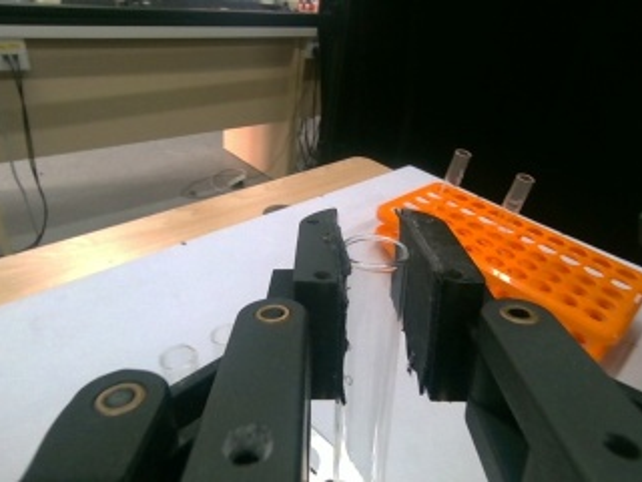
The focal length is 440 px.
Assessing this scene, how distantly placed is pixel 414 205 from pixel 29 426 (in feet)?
1.26

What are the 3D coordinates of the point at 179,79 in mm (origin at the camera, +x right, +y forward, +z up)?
(-501, 1544, 572)

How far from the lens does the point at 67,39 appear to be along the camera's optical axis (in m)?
1.27

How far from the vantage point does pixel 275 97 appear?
1834mm

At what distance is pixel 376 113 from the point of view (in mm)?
1480

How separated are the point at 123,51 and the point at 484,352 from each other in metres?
1.59

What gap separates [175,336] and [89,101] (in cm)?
132.9

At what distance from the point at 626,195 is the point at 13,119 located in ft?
5.36

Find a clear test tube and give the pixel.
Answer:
(372,342)

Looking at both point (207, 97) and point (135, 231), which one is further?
point (207, 97)

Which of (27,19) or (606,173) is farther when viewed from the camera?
(27,19)

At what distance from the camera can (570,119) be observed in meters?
1.00

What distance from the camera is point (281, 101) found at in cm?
186.4

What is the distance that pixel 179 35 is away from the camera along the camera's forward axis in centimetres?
136.6

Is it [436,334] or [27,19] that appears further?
[27,19]

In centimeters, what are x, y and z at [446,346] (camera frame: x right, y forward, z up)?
(2.4, 8.2, -2.0)

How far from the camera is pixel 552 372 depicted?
6.0 centimetres

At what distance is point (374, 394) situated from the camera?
9.7 cm
